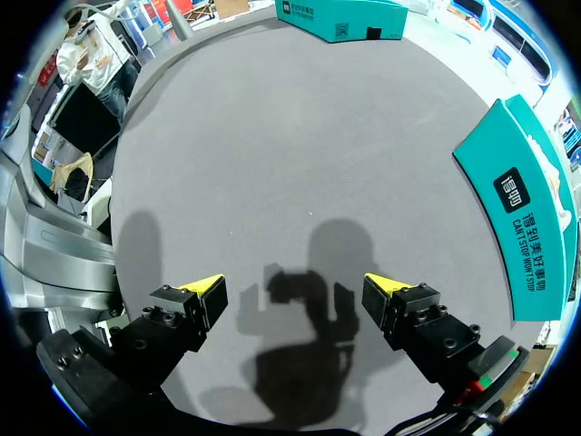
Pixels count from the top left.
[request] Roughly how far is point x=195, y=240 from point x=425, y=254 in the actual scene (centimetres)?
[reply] 29.5 cm
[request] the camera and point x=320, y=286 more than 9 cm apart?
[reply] Yes
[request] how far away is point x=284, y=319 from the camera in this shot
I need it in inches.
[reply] 7.5 in
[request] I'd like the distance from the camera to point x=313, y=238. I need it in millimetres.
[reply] 216 mm
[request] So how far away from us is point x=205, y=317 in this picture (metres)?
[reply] 0.075 m
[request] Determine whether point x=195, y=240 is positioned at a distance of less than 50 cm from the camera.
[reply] Yes
